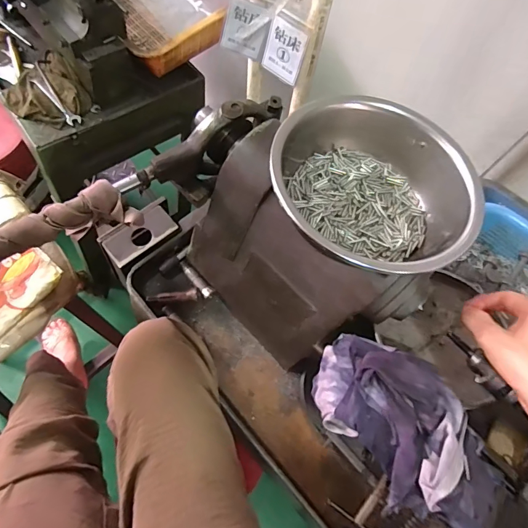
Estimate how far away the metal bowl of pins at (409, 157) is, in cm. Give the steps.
Endpoints: (272, 185), (481, 186)
Real size: about 19.2 cm
Apparent size = sqrt((481 - 272)^2 + (186 - 185)^2) = 209 px
Focal length: about 410 px
Distance = focal length * real size / apparent size = 410 * 19.2 / 209 = 37.7 cm
